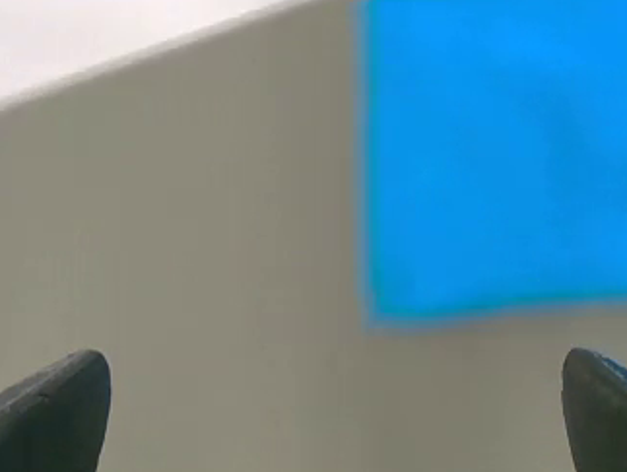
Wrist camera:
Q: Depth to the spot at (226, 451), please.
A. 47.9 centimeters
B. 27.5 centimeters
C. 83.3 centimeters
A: A
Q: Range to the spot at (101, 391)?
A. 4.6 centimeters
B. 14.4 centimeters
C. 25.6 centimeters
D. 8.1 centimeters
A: B
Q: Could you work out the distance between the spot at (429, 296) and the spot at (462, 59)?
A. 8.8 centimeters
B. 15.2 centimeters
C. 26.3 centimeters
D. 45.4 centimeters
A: B
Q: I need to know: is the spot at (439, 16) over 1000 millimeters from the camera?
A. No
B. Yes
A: A
